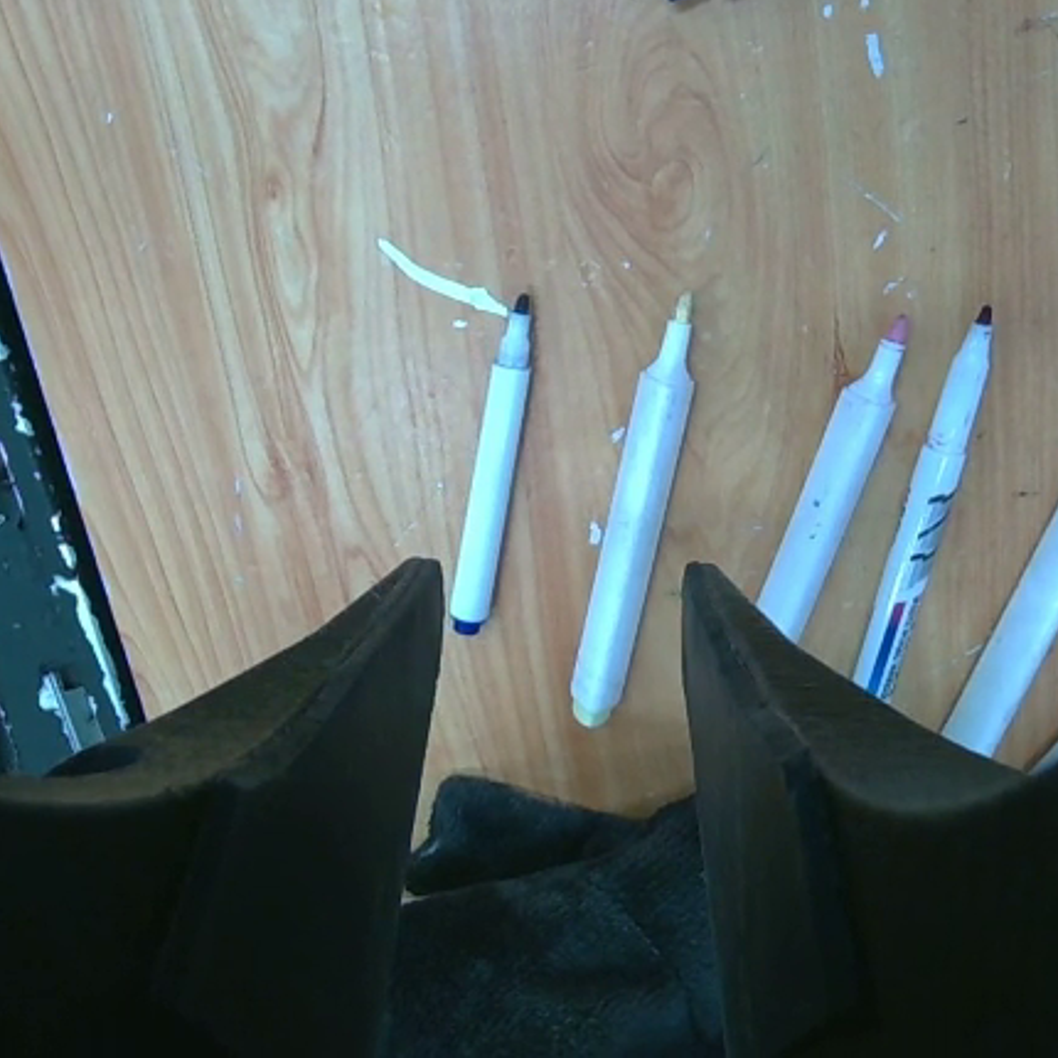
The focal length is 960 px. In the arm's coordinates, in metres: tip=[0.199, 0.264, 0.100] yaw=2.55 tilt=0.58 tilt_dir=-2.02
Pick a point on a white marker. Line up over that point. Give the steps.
White marker: pixel (665, 392)
Spot straight below the gripper: (605, 437)
Gap right in the image ≈ 0.014 m
Gap up in the image ≈ 0.013 m
Image right, in the arm's axes = (cos(yaw), sin(yaw)) = (cos(2.55), sin(2.55)) = (-0.830, 0.558)
Image up, in the arm's axes = (-sin(yaw), cos(yaw)) = (-0.558, -0.830)
Move = gap right × image right + gap up × image up = 0.014 × (-0.830, 0.558) + 0.013 × (-0.558, -0.830) = (-0.019, -0.003) m
Target = tip + move = (0.199, 0.264) + (-0.019, -0.003) = (0.180, 0.261) m
Distance to move = √((-0.019)² + (-0.003)²) = 0.019 m
Lined up before the move (within 0.02 m)? 0.019 < 0.02, so yes
